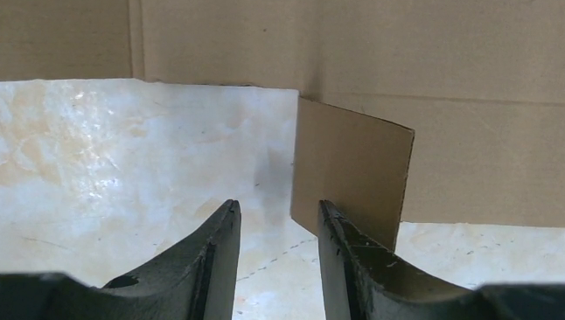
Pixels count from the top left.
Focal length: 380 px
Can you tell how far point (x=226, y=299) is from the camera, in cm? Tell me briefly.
Along the camera's viewing axis, point (x=226, y=299) is 10.9 centimetres out.

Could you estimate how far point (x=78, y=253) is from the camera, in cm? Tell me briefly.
The depth of point (x=78, y=253) is 17.7 centimetres.

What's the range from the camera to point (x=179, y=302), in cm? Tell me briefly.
Point (x=179, y=302) is at a depth of 6.1 centimetres.

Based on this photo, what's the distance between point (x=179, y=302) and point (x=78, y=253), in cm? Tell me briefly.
The Euclidean distance from point (x=179, y=302) to point (x=78, y=253) measures 14.3 centimetres.

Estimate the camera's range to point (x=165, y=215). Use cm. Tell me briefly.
Point (x=165, y=215) has a depth from the camera of 17.4 centimetres.

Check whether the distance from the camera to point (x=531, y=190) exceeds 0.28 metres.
No

